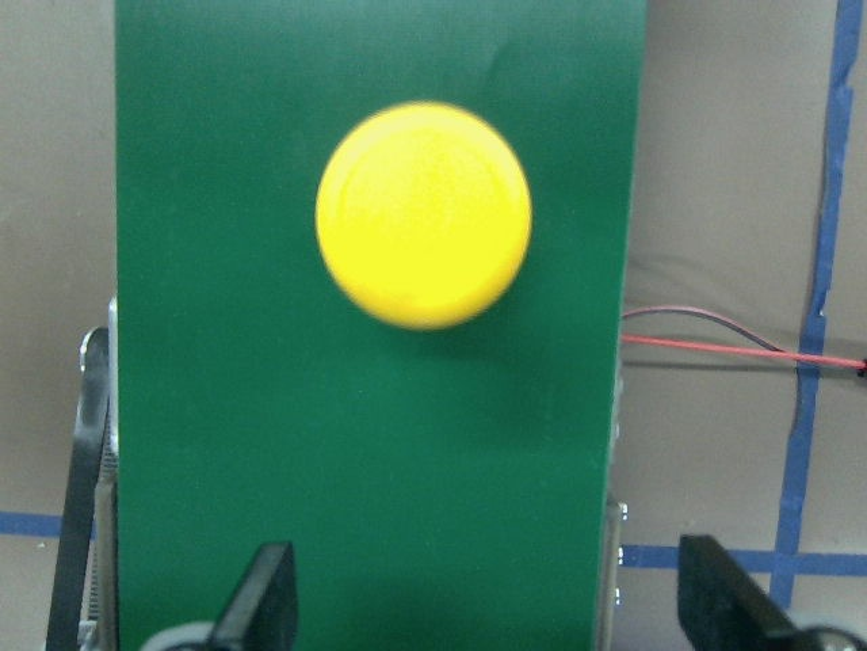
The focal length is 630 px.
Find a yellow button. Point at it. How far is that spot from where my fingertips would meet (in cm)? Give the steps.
Where the fingertips would meet: pixel (482, 552), depth: about 16.0 cm
Yellow button: pixel (423, 200), depth: about 14.2 cm
Forward = object depth - fingertip depth = 14.2 - 16.0 = -1.8 cm
Right of the fingertips: about -1.5 cm
Down from the fingertips: about -8.6 cm
Total distance = sqrt(forward^2 + right^2 + down^2) = sqrt((-1.8)^2 + (-1.5)^2 + (-8.6)^2) = 8.9 cm
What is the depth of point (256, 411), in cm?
19.1
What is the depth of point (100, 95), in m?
0.250
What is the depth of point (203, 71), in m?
0.180
